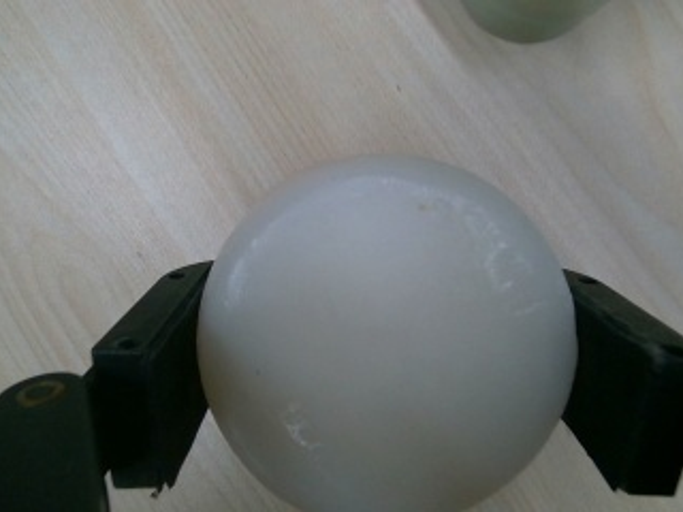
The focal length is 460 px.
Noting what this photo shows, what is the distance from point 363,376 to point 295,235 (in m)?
0.024

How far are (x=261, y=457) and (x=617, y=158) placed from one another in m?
0.129

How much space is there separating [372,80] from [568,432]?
122 millimetres

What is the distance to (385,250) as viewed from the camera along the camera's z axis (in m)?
0.070

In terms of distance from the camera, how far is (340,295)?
0.070m

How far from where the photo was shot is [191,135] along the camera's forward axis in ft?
0.453

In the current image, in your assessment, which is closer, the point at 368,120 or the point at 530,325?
the point at 530,325

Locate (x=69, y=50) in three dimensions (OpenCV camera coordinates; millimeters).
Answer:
(-82, -62, 137)

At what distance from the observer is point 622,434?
0.235 feet

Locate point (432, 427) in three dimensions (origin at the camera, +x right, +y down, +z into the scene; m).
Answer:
(0.014, 0.027, 0.072)

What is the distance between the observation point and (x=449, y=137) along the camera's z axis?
0.138 meters

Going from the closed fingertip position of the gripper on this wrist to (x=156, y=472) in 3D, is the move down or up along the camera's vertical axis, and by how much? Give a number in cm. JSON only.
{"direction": "down", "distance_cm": 2.4}

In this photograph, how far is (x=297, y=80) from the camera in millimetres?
137

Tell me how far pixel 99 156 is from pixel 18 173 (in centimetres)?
2.6

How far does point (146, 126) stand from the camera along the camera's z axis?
0.138 m

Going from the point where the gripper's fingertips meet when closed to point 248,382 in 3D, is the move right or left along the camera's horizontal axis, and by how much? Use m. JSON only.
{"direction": "left", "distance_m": 0.020}

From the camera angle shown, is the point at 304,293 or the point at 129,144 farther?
the point at 129,144

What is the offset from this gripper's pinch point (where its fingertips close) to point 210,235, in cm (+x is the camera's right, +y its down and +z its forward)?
(-4.5, -1.5, 2.7)

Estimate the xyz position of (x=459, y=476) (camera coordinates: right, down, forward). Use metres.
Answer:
(0.019, 0.035, 0.073)

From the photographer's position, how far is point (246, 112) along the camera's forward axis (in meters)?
0.138

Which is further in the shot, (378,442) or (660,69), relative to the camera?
(660,69)

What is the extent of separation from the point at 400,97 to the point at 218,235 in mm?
68

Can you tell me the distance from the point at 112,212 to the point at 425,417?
0.374 feet

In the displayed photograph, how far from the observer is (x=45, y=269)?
0.460ft

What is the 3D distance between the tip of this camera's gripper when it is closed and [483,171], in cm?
5.6
